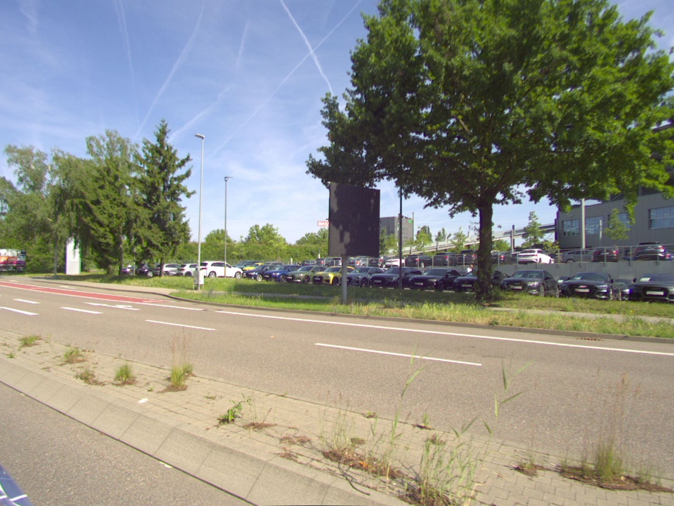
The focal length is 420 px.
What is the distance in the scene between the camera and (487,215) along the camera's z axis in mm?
18506

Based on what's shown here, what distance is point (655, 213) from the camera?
6612cm

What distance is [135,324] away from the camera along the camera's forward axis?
1105 centimetres

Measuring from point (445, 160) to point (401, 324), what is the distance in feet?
25.4

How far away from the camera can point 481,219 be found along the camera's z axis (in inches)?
733

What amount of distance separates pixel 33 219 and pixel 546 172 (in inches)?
2539

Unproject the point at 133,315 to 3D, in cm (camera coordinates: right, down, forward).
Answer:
(-650, 194, 1312)

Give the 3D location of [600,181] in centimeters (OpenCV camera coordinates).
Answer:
(941, -248, 1547)

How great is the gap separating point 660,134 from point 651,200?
67.1m

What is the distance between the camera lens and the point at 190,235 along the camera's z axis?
38.1 metres

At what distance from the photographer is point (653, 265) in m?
29.8

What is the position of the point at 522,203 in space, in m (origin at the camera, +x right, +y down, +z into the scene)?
(7.88, -2.07, 18.31)

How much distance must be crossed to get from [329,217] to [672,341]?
33.7 feet

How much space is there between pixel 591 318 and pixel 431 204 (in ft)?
25.1

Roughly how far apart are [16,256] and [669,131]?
82.0 meters

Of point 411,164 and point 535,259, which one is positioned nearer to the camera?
point 411,164

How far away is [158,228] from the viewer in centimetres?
3436

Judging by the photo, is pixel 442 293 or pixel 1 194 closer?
pixel 442 293

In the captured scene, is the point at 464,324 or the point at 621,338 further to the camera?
the point at 464,324

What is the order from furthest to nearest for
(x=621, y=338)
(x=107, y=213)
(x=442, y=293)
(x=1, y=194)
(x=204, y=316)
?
1. (x=1, y=194)
2. (x=107, y=213)
3. (x=442, y=293)
4. (x=204, y=316)
5. (x=621, y=338)

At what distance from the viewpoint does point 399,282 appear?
77.1 feet

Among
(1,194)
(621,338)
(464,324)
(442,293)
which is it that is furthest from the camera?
(1,194)

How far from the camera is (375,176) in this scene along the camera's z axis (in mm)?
18690
